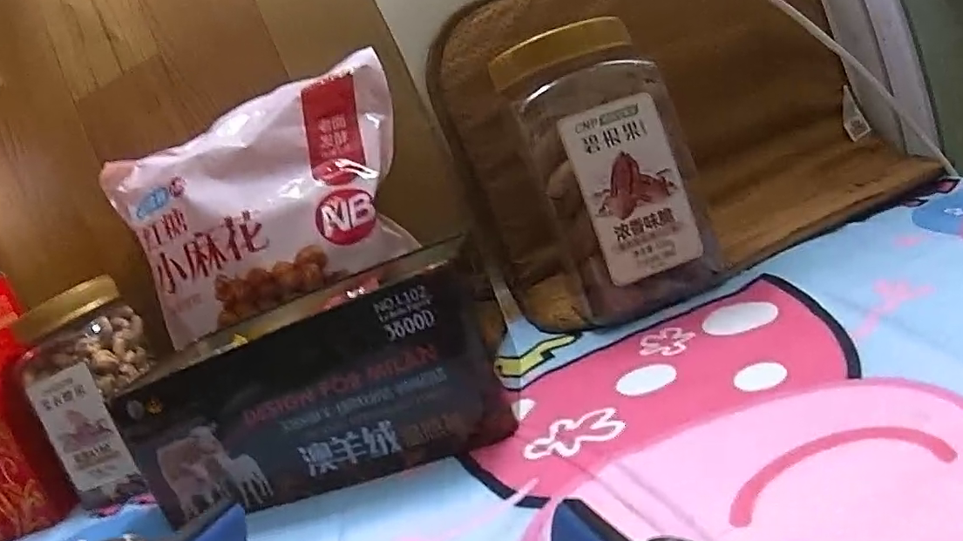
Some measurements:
Am I right that the soft pink snack bag at (260,213) is wider than 5.1 inches?
(a) Yes
(b) No
Answer:
(a) Yes
Depth-wise, the cartoon-pig bedsheet at (893,397) or the soft pink snack bag at (260,213): which comes first?
(a) the cartoon-pig bedsheet
(b) the soft pink snack bag
Answer:
(a) the cartoon-pig bedsheet
dist the pecan jar at (598,130) to the dark cardboard box at (370,377)?
(a) 7 inches
(b) 4 inches
Answer:
(a) 7 inches
Give me the range from the camera to the pecan jar at (598,130).
(a) 19 inches
(b) 13 inches
Answer:
(b) 13 inches
